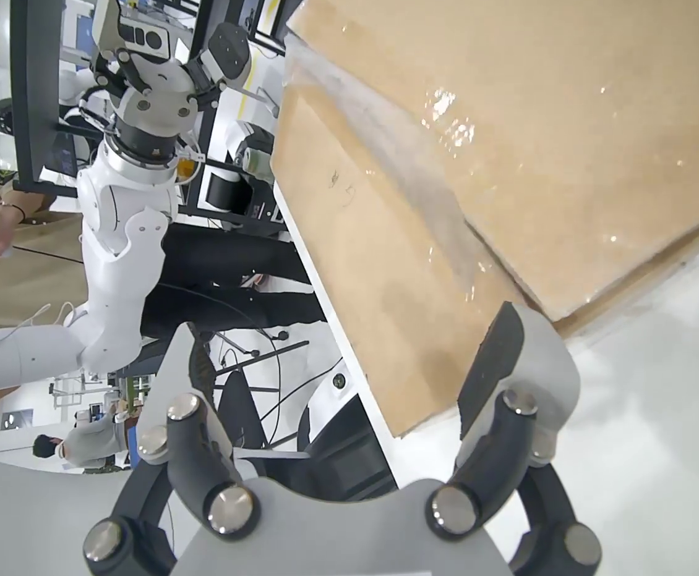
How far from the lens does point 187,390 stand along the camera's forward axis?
0.281ft

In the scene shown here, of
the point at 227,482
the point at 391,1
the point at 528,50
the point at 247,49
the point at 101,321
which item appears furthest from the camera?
the point at 101,321

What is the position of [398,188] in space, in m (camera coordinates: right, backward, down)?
(0.029, -0.179, -0.058)

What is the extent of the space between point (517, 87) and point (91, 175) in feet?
1.384

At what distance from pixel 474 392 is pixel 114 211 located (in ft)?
1.404

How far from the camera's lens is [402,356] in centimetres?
18.1

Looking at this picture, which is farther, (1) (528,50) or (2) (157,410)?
(1) (528,50)

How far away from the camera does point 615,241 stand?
0.097 meters

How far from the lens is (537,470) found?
7.2 cm

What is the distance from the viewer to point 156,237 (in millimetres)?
394

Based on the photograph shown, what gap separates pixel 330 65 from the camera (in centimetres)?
22.8

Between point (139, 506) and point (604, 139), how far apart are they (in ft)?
0.581

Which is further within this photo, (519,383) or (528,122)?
(528,122)

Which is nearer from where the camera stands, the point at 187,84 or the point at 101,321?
the point at 187,84

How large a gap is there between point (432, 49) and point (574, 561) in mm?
211

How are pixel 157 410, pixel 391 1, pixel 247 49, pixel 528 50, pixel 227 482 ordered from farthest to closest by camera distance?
pixel 247 49, pixel 391 1, pixel 528 50, pixel 157 410, pixel 227 482

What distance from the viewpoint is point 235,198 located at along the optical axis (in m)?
1.299

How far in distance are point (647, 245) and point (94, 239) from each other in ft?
1.707

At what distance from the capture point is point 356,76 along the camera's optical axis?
20.5 centimetres

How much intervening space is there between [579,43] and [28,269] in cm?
94.2

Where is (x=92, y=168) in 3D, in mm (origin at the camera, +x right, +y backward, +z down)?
(-291, -326, -134)

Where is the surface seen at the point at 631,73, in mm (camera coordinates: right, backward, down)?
(98, -92, -75)

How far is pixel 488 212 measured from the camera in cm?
13.4
